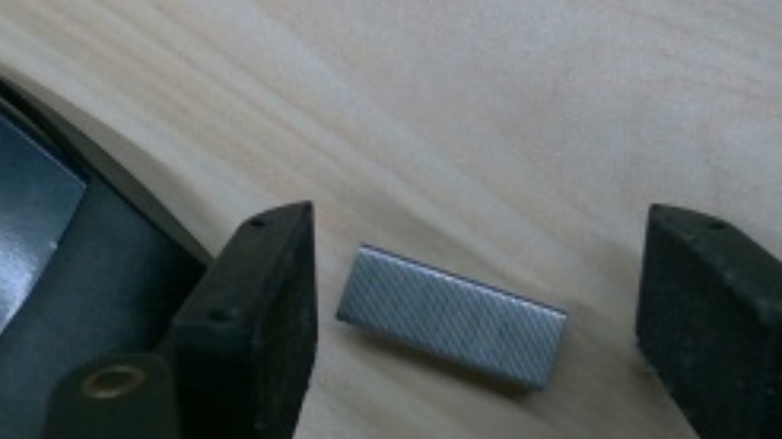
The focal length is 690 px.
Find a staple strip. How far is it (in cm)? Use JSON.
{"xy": [456, 316], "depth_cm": 10.6}
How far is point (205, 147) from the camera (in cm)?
12.5
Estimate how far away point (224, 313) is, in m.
0.068
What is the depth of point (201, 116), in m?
0.126
